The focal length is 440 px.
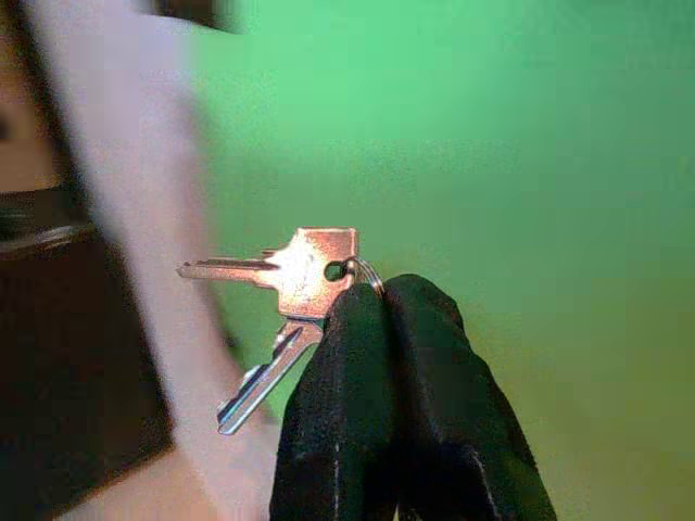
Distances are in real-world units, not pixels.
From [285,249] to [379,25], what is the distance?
73 mm

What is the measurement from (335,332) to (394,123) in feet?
0.28

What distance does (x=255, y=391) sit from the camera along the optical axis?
0.11 meters

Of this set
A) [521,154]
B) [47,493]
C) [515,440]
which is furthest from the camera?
[47,493]

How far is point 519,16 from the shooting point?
0.10 m

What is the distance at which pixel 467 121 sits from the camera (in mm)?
118

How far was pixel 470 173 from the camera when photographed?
0.12 metres

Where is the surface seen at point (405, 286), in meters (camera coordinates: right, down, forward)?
(0.012, 0.006, 0.093)

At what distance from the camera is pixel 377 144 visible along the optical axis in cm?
14.7

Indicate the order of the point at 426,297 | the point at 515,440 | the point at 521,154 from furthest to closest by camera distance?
1. the point at 521,154
2. the point at 426,297
3. the point at 515,440

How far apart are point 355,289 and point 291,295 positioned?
23 mm

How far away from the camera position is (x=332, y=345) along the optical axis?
2.78 inches

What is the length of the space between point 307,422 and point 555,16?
0.310 ft

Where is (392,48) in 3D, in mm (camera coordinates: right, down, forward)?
(14, -62, 129)

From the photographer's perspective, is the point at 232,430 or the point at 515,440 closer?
the point at 515,440

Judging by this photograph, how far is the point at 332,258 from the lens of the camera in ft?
0.37

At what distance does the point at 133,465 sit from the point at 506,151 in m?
0.95

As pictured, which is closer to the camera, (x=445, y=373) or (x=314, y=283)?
(x=445, y=373)

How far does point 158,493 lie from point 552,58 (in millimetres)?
957

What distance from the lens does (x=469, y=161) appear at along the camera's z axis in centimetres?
12.1

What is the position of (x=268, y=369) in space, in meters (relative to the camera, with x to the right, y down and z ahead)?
(-0.019, 0.028, 0.109)

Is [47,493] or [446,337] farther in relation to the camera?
[47,493]

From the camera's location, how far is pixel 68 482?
2.611 ft
